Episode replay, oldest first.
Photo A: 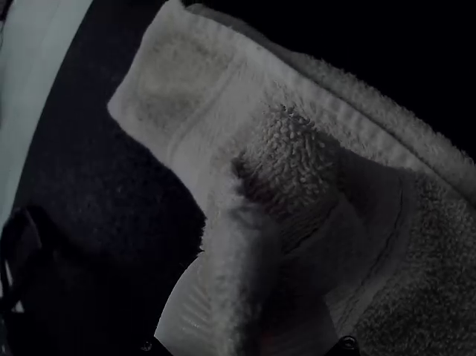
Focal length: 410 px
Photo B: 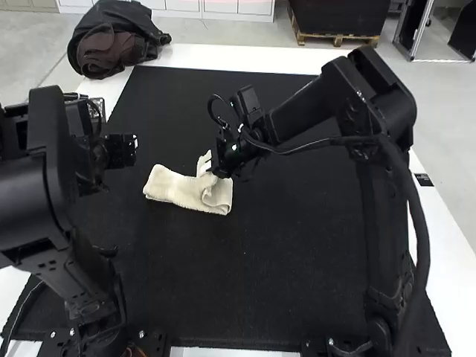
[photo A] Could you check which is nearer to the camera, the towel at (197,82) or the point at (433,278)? The point at (433,278).
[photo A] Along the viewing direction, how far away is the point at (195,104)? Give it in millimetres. 214 millimeters.
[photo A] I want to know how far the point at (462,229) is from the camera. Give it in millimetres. 128 millimeters.
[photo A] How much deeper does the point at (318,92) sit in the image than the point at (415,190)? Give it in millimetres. 39 millimeters.
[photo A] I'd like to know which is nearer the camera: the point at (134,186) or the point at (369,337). The point at (369,337).
